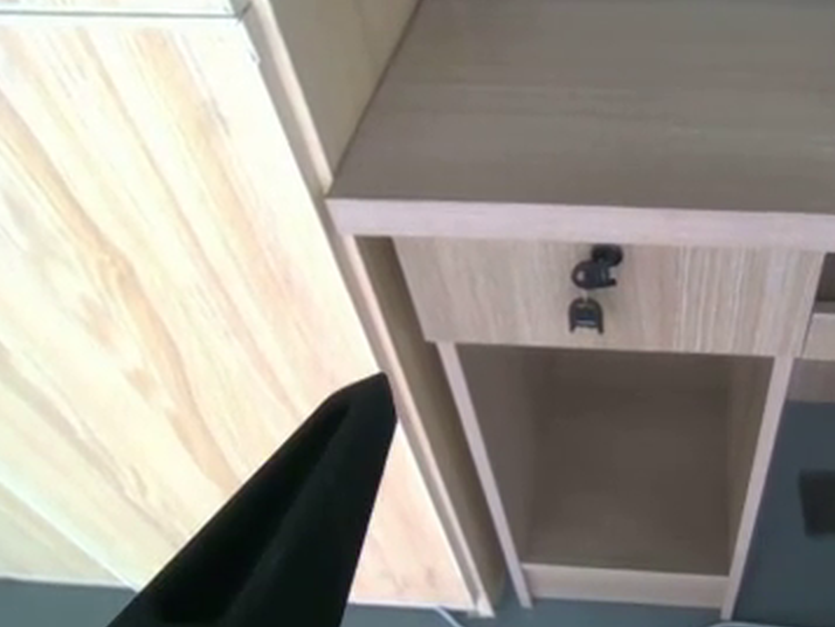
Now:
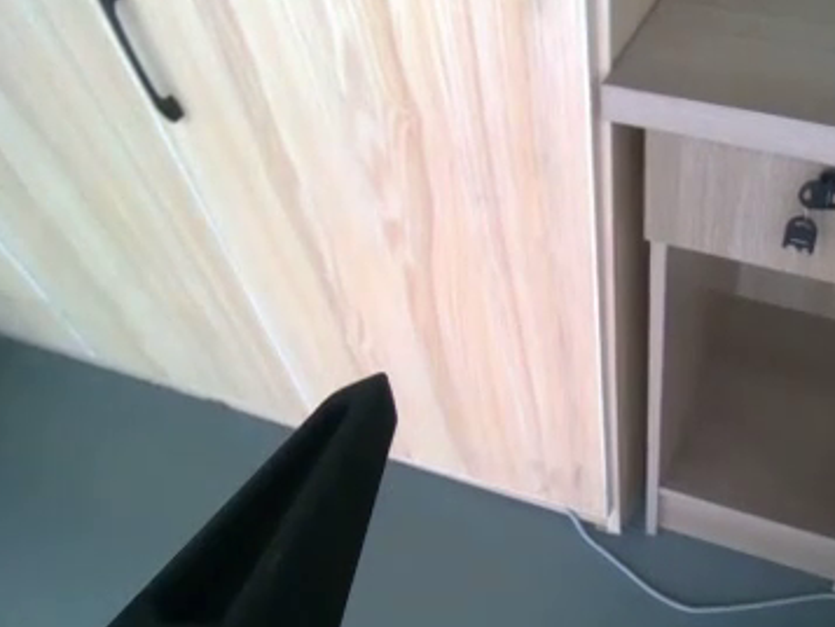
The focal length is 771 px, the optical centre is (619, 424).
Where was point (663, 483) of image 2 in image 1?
[523, 559]
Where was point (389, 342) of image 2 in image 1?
[177, 489]
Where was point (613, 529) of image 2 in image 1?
[486, 613]
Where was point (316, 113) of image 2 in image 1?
[0, 273]
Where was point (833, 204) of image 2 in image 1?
[611, 280]
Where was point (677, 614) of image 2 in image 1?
out of view
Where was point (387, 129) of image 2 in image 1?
[92, 279]
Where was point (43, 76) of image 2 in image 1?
out of view
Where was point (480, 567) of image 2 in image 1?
out of view
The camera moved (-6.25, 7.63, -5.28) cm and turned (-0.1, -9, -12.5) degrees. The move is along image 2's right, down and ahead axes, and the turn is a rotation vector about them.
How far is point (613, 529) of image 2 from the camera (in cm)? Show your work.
Match in image 1: (486, 613)
Lens distortion: small
Corrected for the turn = (486, 613) rotated by (0.1, 9, 12.5) degrees = (571, 589)
Disparity in y = 589 − 529 = 60 px
Pixels from centre = 589 − 424 = 165 px
Depth = (focal length × move down − pixels from centre × move ahead) ÷ disparity = (771 × 7.63 − 165 × (-5.28)) ÷ 60 = (5882.73 − (-871.2)) ÷ 60 = 6753.93 ÷ 60 = 112.6 cm
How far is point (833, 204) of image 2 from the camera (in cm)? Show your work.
Match in image 1: (611, 280)
Lens distortion: small
Corrected for the turn = (611, 280) rotated by (0.1, 9, 12.5) degrees = (764, 292)
Disparity in y = 292 − 204 = 88 px
Pixels from centre = 292 − 424 = -132 px
Depth = (focal length × move down − pixels from centre × move ahead) ÷ disparity = (771 × 7.63 − (-132) × (-5.28)) ÷ 88 = (5882.73 − 696.96) ÷ 88 = 5185.77 ÷ 88 = 58.9 cm
